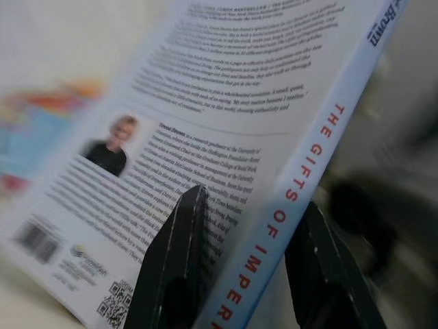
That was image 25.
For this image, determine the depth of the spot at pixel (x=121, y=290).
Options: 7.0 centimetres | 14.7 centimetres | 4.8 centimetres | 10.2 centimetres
10.2 centimetres
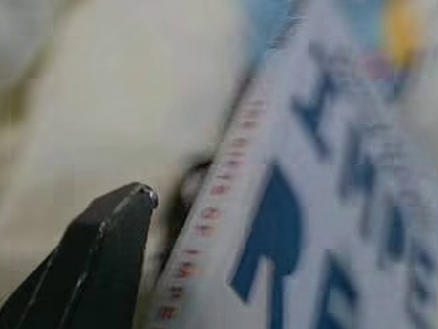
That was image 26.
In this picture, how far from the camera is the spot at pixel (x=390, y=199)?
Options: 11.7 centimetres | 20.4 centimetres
20.4 centimetres
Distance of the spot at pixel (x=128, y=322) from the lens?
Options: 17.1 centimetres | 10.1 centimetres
10.1 centimetres
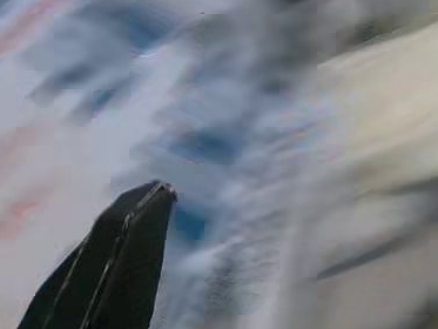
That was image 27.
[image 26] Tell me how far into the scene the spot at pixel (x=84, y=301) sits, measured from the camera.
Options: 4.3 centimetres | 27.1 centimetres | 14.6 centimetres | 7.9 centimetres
7.9 centimetres
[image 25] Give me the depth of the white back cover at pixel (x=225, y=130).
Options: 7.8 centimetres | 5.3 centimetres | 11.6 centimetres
11.6 centimetres
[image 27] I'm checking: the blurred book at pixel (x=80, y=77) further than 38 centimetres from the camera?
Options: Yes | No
No
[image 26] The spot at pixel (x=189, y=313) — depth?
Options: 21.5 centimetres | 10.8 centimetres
10.8 centimetres
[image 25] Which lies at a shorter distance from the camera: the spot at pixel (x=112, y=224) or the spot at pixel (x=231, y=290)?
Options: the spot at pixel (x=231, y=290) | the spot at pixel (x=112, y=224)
the spot at pixel (x=231, y=290)
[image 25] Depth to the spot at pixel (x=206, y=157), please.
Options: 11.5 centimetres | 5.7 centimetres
11.5 centimetres
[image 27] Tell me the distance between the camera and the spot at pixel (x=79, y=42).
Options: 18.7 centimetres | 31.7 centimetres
18.7 centimetres
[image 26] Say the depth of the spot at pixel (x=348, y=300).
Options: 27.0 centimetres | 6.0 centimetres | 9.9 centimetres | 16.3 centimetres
16.3 centimetres
